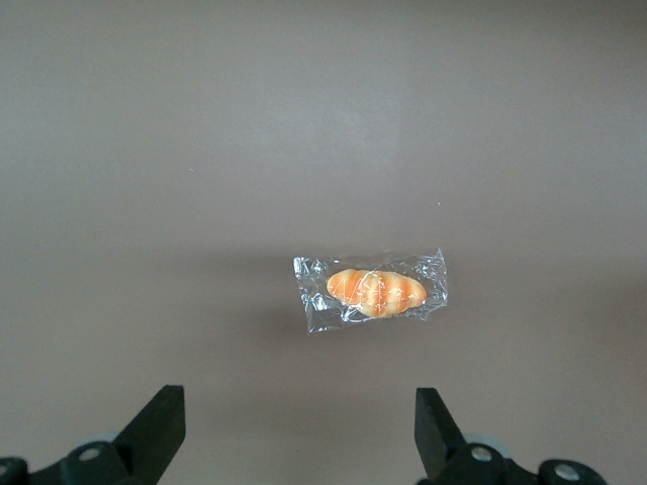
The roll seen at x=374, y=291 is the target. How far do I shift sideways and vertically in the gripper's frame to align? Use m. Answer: Right: 0.076 m; down: 0.061 m
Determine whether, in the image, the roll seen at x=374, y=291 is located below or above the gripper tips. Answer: Above
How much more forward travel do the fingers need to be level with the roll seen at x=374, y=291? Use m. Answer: 0.339 m
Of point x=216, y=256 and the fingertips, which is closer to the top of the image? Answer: Point x=216, y=256
